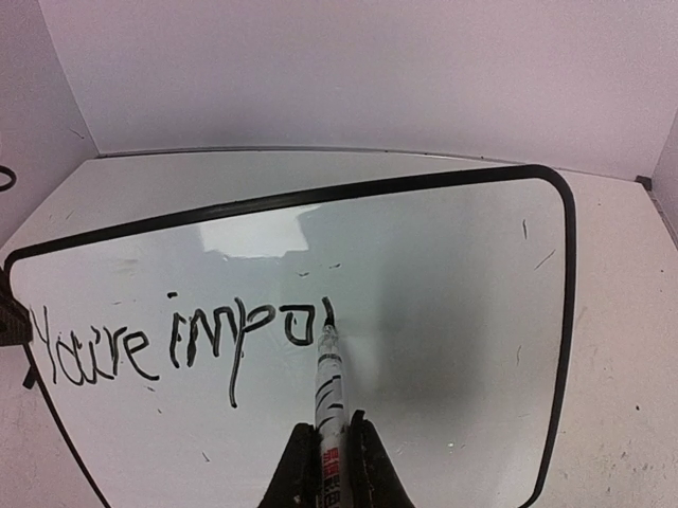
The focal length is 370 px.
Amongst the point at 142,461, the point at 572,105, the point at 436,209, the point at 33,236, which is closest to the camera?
the point at 436,209

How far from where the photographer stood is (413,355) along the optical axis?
5.98 inches

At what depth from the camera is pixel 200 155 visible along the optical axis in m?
0.622

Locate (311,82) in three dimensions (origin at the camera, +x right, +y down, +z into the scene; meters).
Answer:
(-0.031, -0.274, 0.529)

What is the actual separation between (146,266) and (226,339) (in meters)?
0.048

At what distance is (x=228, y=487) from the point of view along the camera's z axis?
0.573 feet

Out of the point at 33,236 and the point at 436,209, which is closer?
the point at 436,209

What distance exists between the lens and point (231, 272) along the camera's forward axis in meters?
0.146

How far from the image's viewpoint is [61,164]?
0.669 metres

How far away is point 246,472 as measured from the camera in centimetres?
17.1

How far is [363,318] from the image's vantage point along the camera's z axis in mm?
149

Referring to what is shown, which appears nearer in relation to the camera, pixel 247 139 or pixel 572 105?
pixel 572 105

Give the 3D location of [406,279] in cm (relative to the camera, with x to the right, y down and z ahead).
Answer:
(3.0, 0.9, 14.5)

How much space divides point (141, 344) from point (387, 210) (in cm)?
12.9

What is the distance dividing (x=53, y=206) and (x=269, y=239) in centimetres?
71.3

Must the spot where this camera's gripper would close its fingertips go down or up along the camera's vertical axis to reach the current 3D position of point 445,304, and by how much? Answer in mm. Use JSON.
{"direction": "up", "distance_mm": 31}

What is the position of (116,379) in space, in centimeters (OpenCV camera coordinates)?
(-11.3, 6.4, 16.1)

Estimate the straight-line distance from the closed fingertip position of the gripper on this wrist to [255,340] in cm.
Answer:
7.0

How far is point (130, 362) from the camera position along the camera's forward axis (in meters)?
0.158

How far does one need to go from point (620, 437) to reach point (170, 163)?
0.749 metres

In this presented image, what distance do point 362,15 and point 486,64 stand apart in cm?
18.6

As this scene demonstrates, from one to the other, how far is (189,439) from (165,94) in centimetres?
64.7

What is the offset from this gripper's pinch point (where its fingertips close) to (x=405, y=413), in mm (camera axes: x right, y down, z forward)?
(32, 22, 64)

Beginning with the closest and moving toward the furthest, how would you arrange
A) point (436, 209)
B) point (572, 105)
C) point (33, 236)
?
point (436, 209), point (572, 105), point (33, 236)

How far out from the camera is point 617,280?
318 millimetres

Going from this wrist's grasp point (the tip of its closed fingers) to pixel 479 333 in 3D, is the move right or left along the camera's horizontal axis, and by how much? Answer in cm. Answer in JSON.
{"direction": "right", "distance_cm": 6.2}
